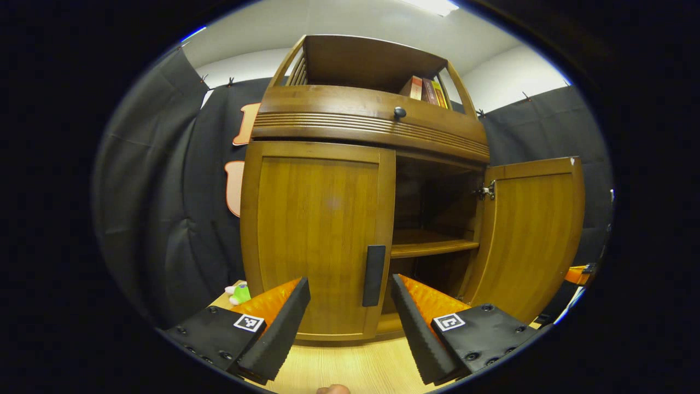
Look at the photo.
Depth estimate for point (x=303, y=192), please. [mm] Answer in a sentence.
Seen from the camera, point (x=303, y=192) lies at a depth of 297 millimetres.

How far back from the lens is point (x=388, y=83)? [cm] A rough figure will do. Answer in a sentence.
The distance between the lens and point (x=388, y=83) is 71 centimetres.

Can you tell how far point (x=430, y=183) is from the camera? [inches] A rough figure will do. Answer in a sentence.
Seen from the camera, point (x=430, y=183) lies at a depth of 25 inches.

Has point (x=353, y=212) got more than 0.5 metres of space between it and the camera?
nope

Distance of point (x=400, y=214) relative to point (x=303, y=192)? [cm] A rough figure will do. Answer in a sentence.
Point (x=303, y=192) and point (x=400, y=214) are 49 centimetres apart.

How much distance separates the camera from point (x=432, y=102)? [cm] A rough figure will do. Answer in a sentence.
From the lens, point (x=432, y=102) is about 50 centimetres away.

